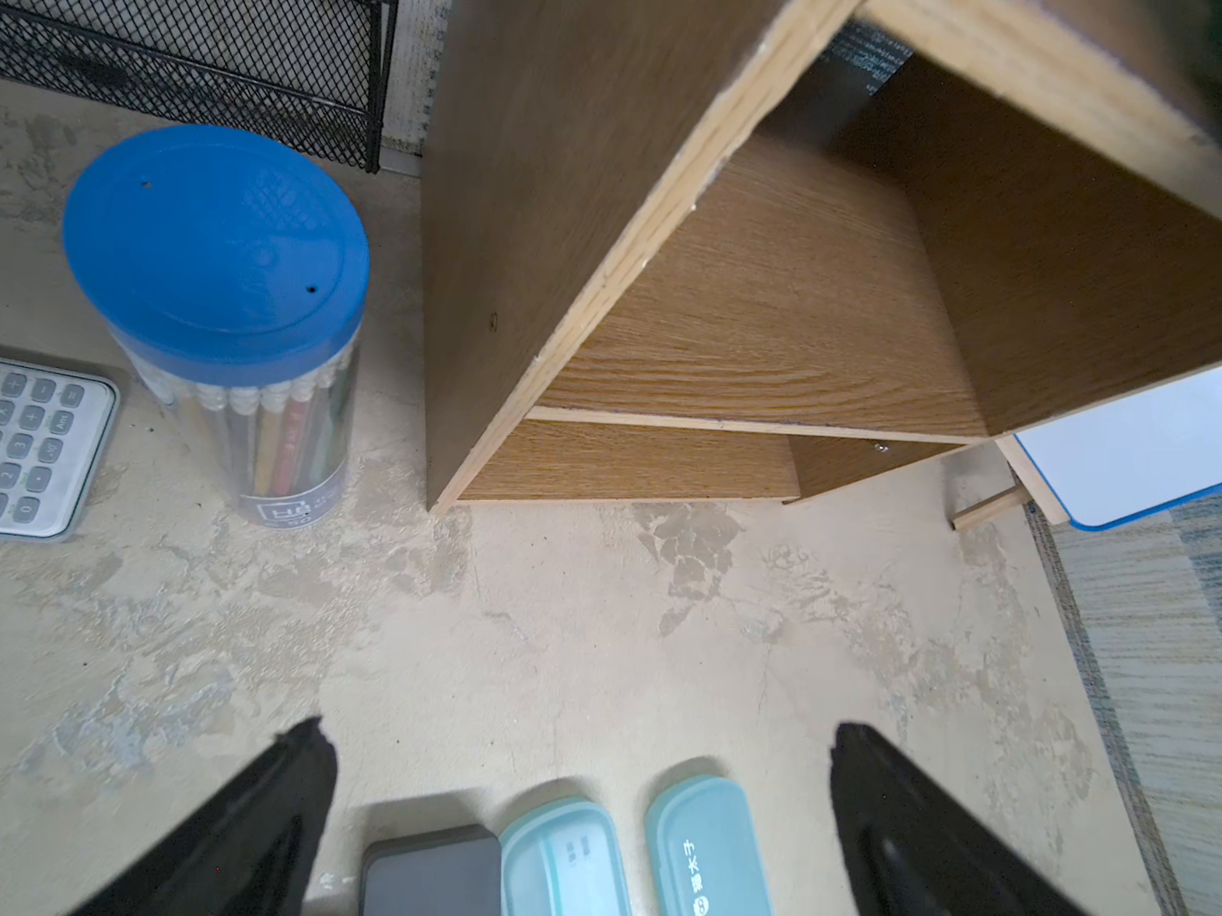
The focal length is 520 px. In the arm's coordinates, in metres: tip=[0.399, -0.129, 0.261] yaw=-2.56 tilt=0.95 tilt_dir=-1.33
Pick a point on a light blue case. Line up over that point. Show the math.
Light blue case: at (702, 833)
Going straight down, the gripper lands at: (406, 712)
Offset right in the picture ~ 0.186 m
Offset up in the picture ~ -0.067 m
Picture right, in the arm's axes = (cos(yaw), sin(yaw)) = (cos(-2.56), sin(-2.56)) = (-0.836, -0.549)
Picture up, in the arm's axes = (-sin(yaw), cos(yaw)) = (0.549, -0.836)
Move = offset right * picture right + offset up * picture up = 0.186 * (-0.836, -0.549) + (-0.067) * (0.549, -0.836) = (-0.192, -0.046) m
Target = tip + move = (0.399, -0.129) + (-0.192, -0.046) = (0.207, -0.175) m
Length of the move = sqrt((-0.192)**2 + (-0.046)**2) = 0.197 m
Lined up before moving (within 0.02 m)? 0.197 >= 0.02, so no
